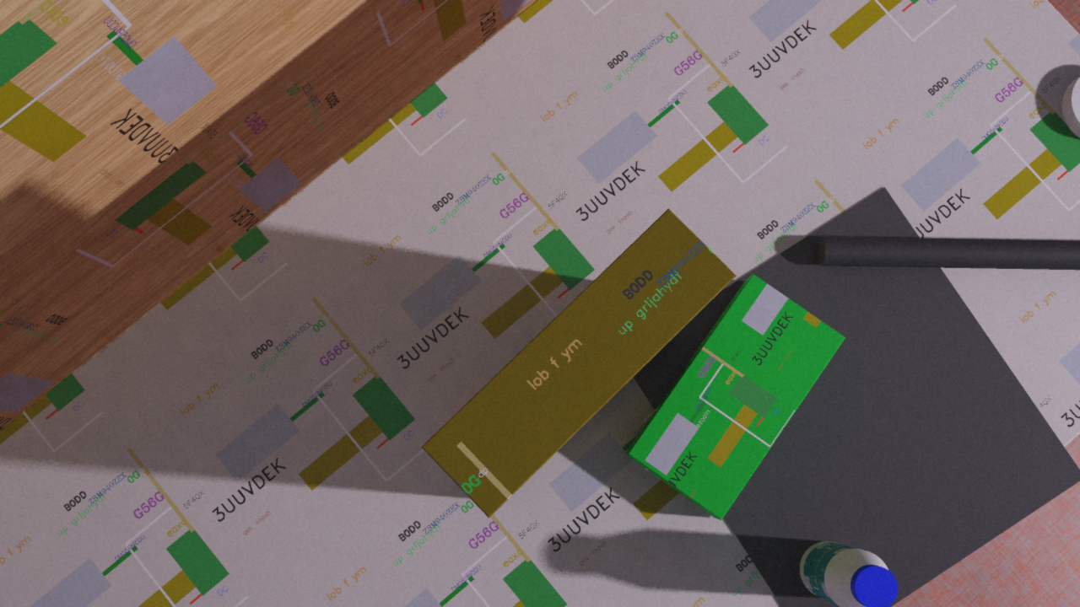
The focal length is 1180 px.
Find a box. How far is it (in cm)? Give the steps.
Position in the image: (735, 396)
Edges: (672, 487), (798, 305)
Apparent span = sqrt((798 - 672)**2 + (487 - 305)**2) = 221 px
Real span ~ 18.0 cm
Distance from the camera = focal length * real span / apparent span = 1180 * 18.0 / 221 = 96.1 cm
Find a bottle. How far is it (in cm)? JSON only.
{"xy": [847, 576], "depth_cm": 85.3}
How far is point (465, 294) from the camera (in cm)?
100.6
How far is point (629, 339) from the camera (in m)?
0.688
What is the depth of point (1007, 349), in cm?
99.9
